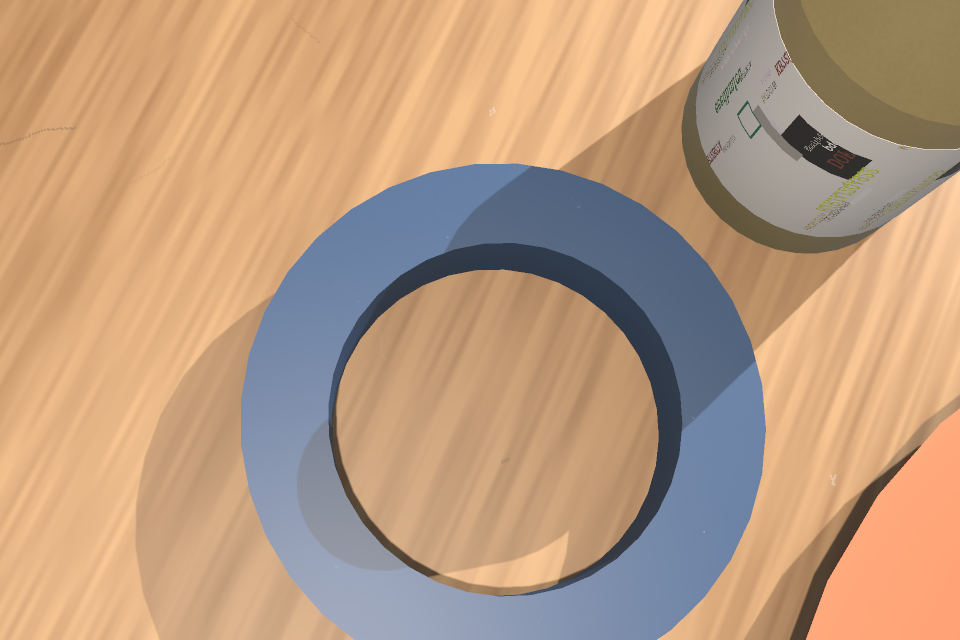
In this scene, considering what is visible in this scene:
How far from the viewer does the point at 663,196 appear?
0.311 meters

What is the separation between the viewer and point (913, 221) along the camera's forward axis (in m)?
0.314

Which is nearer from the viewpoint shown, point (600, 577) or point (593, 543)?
point (600, 577)

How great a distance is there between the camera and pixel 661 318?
0.279 meters

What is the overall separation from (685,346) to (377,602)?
8.6 cm

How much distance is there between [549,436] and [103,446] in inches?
4.00

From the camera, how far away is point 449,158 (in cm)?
30.9

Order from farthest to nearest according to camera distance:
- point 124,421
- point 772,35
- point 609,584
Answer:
point 124,421 > point 609,584 > point 772,35

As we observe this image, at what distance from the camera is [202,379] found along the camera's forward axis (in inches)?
11.54

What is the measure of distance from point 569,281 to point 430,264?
0.035 metres

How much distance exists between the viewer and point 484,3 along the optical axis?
0.318 metres

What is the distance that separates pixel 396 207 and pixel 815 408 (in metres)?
0.110

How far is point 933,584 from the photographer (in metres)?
0.282

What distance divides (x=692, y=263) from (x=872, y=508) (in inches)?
2.61

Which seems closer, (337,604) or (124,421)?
(337,604)

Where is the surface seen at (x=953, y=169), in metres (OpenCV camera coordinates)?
(0.094, -0.030, 0.255)

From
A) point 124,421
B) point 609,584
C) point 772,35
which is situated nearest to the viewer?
point 772,35

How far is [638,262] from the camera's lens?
282 millimetres

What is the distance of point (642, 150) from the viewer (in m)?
0.313

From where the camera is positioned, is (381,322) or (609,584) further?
(381,322)

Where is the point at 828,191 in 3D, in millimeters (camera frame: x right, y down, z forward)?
(73, -27, 267)

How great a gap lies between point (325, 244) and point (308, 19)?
68mm

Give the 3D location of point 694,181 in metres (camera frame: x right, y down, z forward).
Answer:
(0.052, -0.034, 0.311)
